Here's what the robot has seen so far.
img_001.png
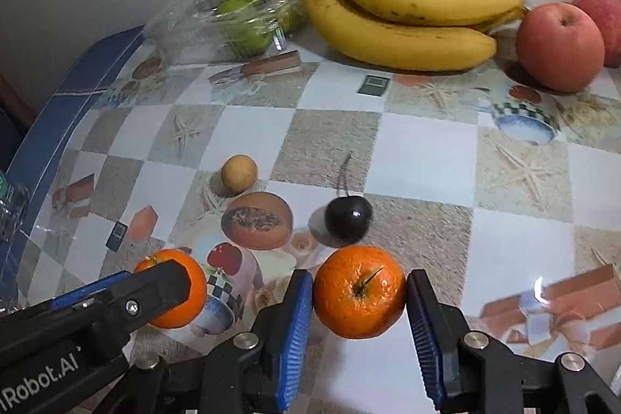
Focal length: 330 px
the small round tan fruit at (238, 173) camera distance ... 20 centimetres
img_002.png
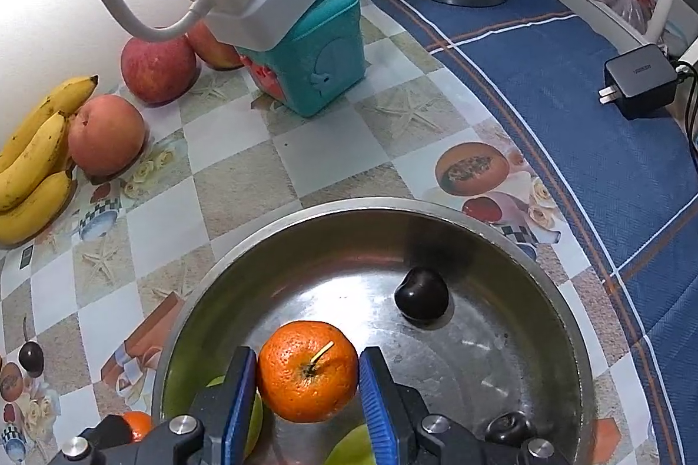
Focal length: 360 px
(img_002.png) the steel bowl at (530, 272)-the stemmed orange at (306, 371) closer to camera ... the stemmed orange
